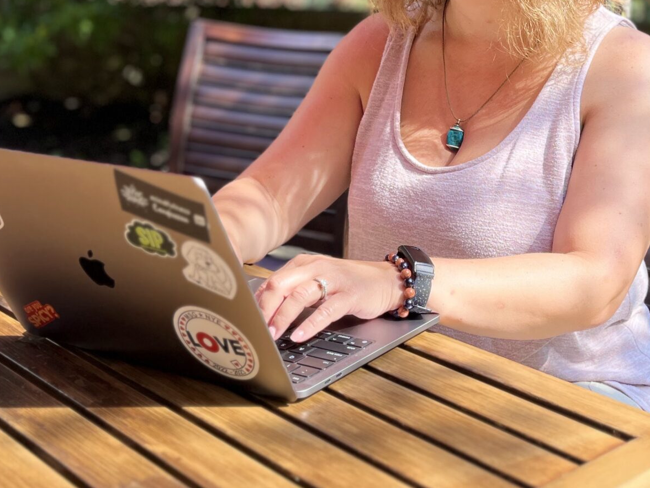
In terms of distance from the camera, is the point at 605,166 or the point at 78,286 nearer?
the point at 78,286

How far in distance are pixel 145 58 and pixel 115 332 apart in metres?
5.98

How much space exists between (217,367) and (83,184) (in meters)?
0.24

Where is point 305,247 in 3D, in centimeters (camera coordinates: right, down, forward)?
(-4, 1, 253)

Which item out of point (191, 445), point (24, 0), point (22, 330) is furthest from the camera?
point (24, 0)

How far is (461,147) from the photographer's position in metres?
1.68

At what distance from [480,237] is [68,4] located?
5.08 meters

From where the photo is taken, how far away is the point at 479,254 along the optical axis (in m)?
1.61

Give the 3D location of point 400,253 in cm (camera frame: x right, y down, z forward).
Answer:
(9, 1, 136)

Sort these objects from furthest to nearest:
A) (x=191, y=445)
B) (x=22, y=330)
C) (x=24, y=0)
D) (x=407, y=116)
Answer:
(x=24, y=0) → (x=407, y=116) → (x=22, y=330) → (x=191, y=445)

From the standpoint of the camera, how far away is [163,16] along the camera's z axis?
6846 mm

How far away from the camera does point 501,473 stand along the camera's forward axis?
101cm

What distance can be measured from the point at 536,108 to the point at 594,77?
0.09 m

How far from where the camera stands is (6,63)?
6.79 m

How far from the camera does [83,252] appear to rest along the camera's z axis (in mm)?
1163

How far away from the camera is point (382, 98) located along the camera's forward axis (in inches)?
71.2

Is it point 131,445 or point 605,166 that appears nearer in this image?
point 131,445

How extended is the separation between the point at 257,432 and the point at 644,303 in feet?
2.71

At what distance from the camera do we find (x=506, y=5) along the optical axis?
1.65 meters

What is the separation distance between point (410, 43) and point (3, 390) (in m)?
0.92

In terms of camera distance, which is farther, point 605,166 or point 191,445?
point 605,166

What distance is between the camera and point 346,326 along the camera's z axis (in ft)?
4.42

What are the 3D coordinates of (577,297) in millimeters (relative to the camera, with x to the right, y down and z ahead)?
(324, 69, 1406)
